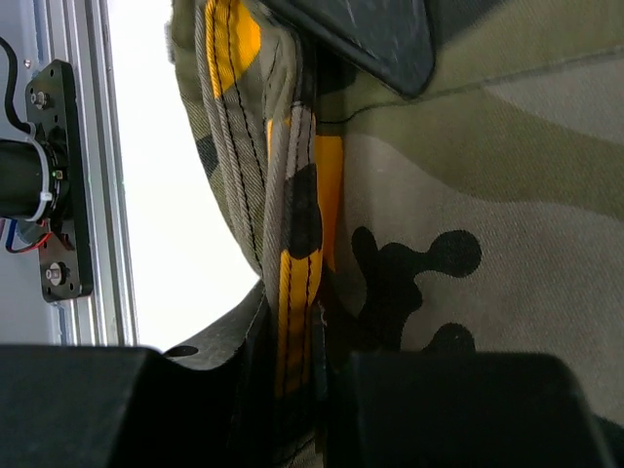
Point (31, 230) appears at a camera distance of 337 mm.
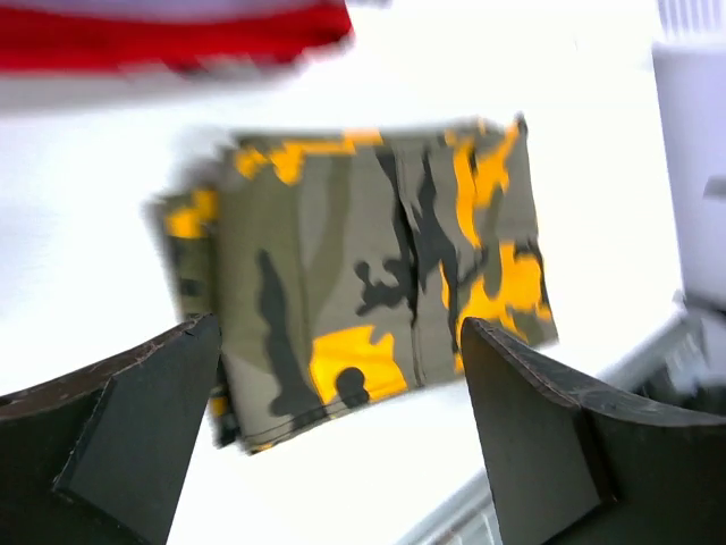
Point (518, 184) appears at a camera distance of 453 mm.
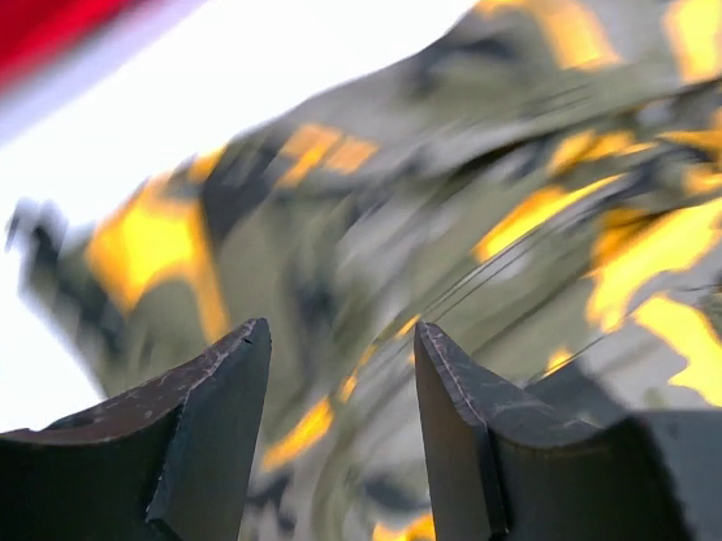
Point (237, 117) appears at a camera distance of 305 mm.
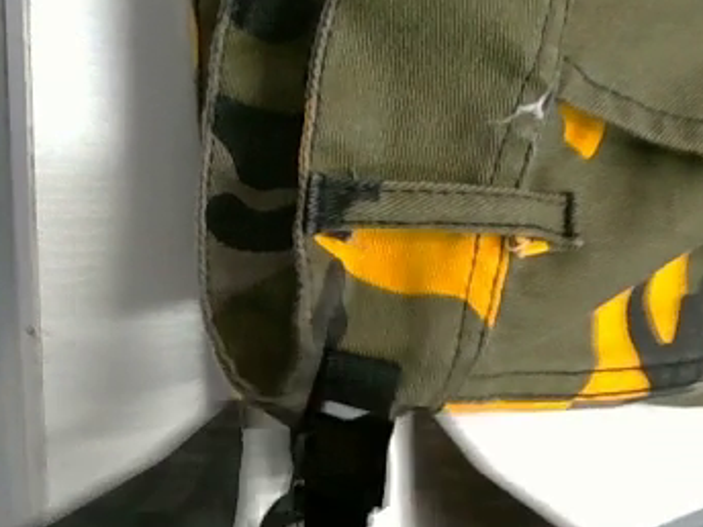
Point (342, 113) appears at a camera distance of 131 mm.
